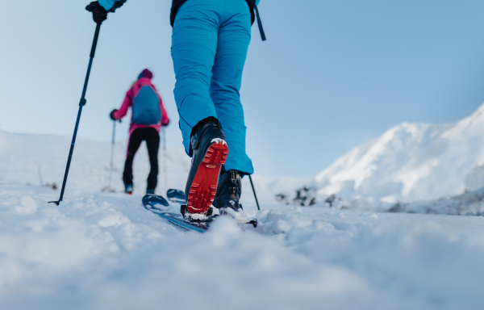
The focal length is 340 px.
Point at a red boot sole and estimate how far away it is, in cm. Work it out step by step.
Location: (206, 178)
Opposite edges: (194, 212), (221, 140)
Apparent span = sqrt((221 - 194)^2 + (212 - 140)^2) = 77 px
Physical span ≈ 30.6 cm
Depth = focal length * physical span / apparent span = 340 * 30.6 / 77 = 135.1 cm
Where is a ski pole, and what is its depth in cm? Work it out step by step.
Location: (78, 113)
Opposite edges: (57, 205), (99, 23)
Apparent span = sqrt((99 - 57)^2 + (205 - 23)^2) = 187 px
Physical span ≈ 111.5 cm
Depth = focal length * physical span / apparent span = 340 * 111.5 / 187 = 202.7 cm
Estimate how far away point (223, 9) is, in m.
1.52
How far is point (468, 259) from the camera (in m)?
0.77
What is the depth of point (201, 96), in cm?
138.8
